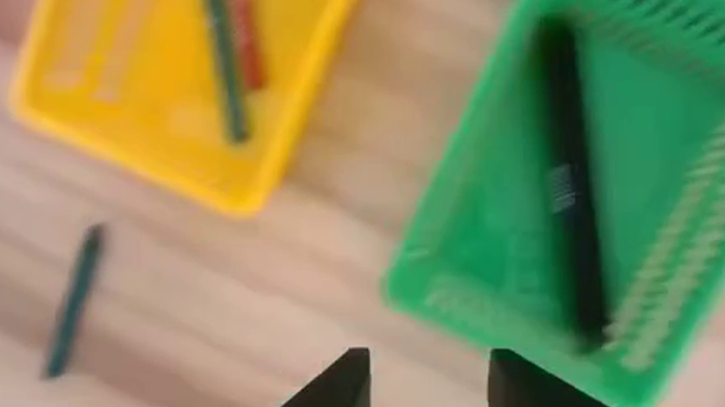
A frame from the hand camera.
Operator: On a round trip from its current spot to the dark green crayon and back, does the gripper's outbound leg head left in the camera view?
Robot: yes
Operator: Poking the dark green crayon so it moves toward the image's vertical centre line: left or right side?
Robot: left
